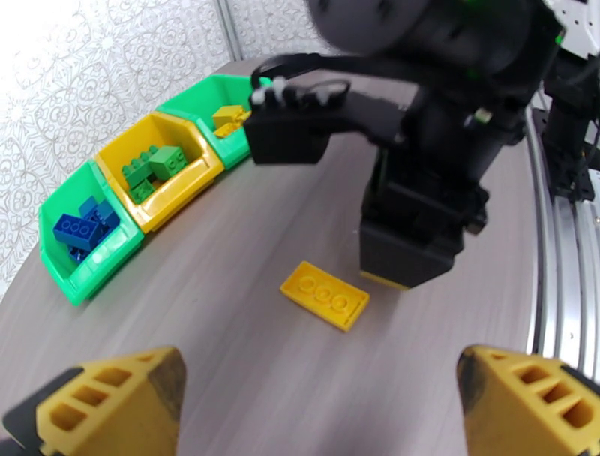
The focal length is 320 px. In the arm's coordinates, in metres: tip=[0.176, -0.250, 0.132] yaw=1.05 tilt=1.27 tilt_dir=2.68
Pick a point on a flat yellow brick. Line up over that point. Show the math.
Flat yellow brick: at (324, 295)
Going straight down, the gripper lands at: (349, 419)
Offset right in the picture ≈ -0.013 m
Offset up in the picture ≈ 0.099 m
Picture right, in the arm's axes = (cos(yaw), sin(yaw)) = (cos(1.05), sin(1.05)) = (0.498, 0.867)
Picture up, in the arm's axes = (-sin(yaw), cos(yaw)) = (-0.867, 0.498)
Move = offset right × picture right + offset up × picture up = -0.013 × (0.498, 0.867) + 0.099 × (-0.867, 0.498) = (-0.092, 0.038) m
Goal = tip + move = (0.176, -0.250) + (-0.092, 0.038) = (0.084, -0.212) m
Length of the move = √((-0.092)² + 0.038²) = 0.100 m
Lined up before moving (within 0.02 m)? 0.100 ≥ 0.02, so no
